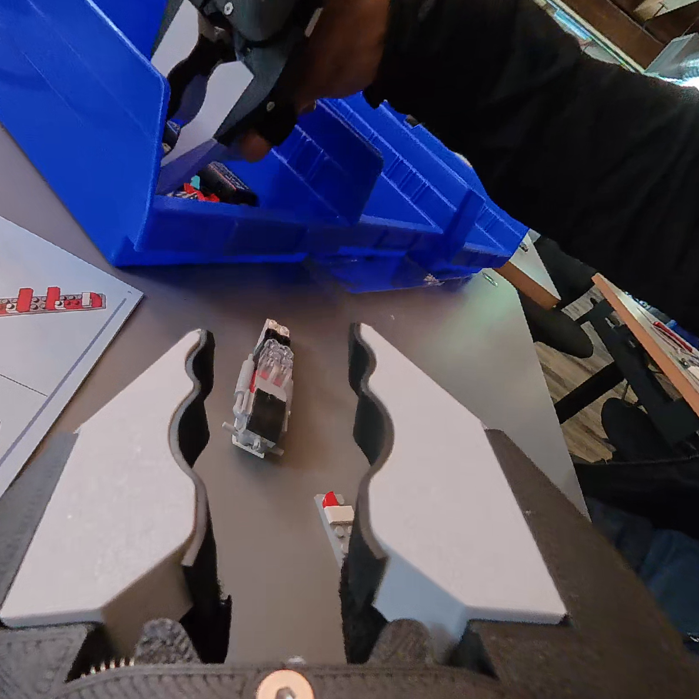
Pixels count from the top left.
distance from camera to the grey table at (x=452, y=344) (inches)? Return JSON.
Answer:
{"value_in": 19.5}
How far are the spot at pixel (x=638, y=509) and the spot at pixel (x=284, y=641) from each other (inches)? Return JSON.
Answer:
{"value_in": 14.8}
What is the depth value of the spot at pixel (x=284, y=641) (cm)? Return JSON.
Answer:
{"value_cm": 16.4}
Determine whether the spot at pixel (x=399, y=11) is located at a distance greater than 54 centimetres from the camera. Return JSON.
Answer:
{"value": false}
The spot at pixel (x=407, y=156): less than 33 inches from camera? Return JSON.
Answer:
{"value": true}
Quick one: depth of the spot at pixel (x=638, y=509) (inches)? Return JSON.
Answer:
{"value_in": 16.9}
